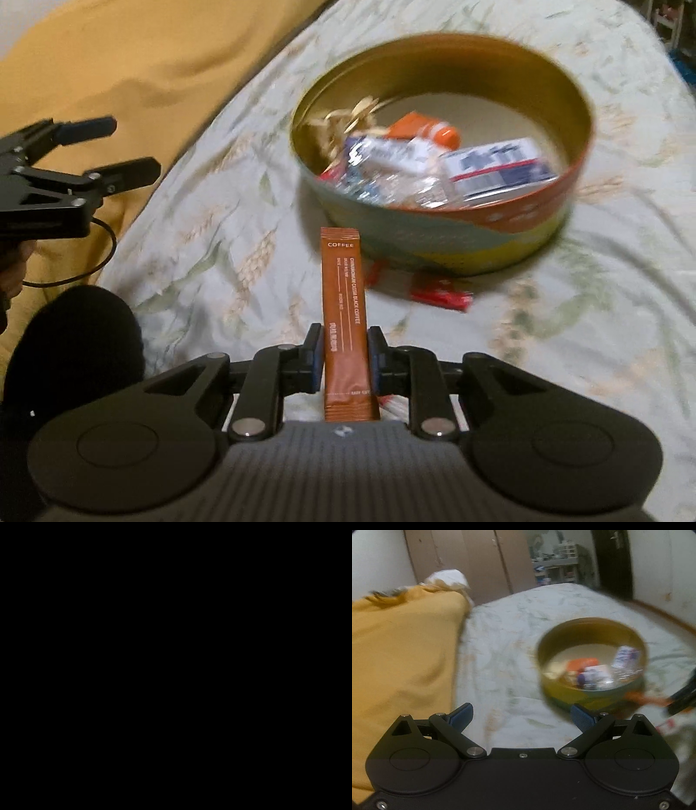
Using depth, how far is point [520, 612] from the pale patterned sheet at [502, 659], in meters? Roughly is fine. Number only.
0.37
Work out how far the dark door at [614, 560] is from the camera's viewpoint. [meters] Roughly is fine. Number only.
1.94
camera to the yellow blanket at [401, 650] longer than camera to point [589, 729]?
Yes
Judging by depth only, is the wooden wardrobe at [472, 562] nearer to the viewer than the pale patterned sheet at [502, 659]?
No
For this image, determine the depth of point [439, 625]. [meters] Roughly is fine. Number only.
0.50
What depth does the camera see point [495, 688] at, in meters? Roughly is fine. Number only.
0.42
